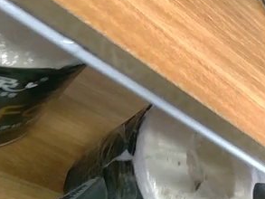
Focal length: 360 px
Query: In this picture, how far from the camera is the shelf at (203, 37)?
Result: 13.7 cm
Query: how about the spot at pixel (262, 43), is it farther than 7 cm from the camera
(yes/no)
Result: yes
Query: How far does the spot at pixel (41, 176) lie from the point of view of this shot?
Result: 25.1 cm
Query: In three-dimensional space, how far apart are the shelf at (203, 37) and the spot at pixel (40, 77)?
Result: 7.5 cm
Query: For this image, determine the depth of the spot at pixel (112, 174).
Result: 20.0 cm
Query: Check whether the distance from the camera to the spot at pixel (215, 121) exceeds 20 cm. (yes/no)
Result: no
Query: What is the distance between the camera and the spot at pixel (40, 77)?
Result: 16.8 cm
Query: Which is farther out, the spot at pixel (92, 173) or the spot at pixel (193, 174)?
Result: the spot at pixel (92, 173)
